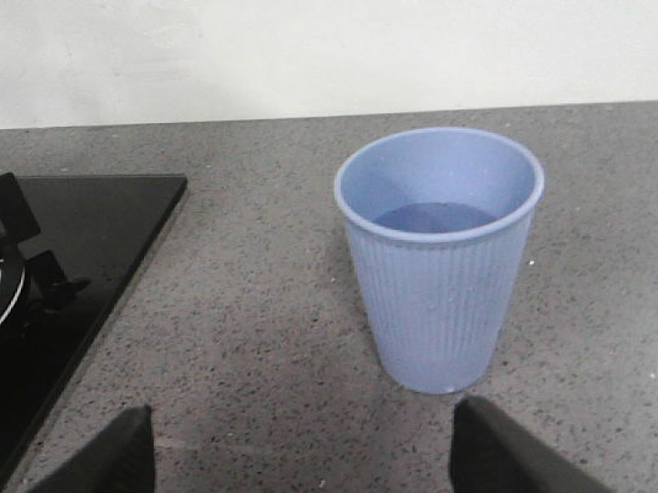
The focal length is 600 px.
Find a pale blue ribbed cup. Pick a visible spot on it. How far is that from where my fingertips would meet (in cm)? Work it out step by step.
Where the fingertips would meet: at (309, 445), depth ≈ 11.7 cm
Pale blue ribbed cup: at (439, 257), depth ≈ 22.1 cm
Ahead = object depth - fingertip depth = 22.1 - 11.7 = 10.4 cm
Right of the fingertips ≈ 4.8 cm
Down from the fingertips ≈ -4.1 cm
Distance = sqrt(ahead^2 + right^2 + down^2) = sqrt(10.4^2 + 4.8^2 + (-4.1)^2) = 12.2 cm
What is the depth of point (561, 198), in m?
0.40
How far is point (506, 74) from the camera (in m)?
0.49
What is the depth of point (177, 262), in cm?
40.5
